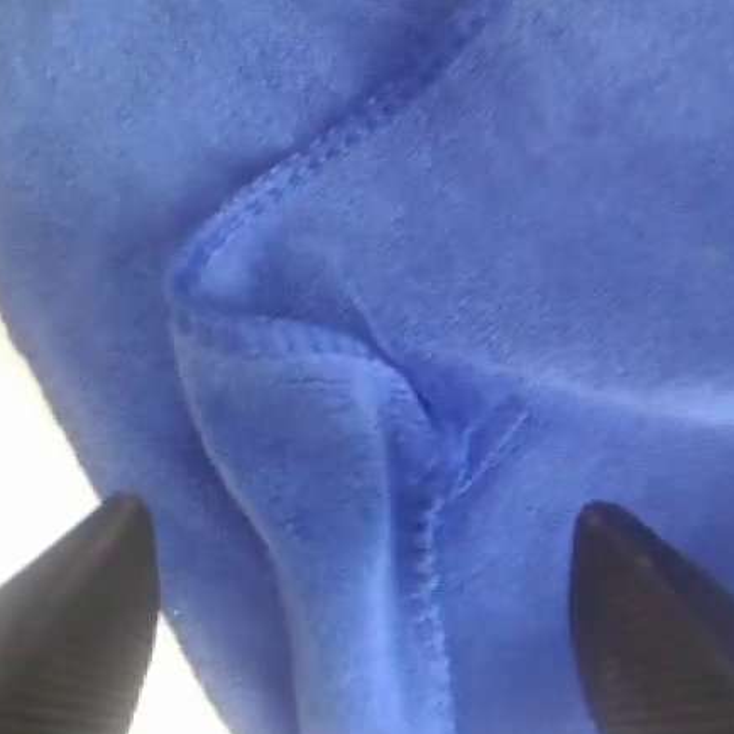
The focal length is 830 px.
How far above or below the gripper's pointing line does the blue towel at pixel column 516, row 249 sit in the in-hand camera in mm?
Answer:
34 millimetres up
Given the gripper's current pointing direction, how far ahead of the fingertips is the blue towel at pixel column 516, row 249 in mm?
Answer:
roughly 50 millimetres
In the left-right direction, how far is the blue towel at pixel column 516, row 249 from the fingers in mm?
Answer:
30 millimetres right
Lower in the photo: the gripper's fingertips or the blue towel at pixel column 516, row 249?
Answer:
the gripper's fingertips
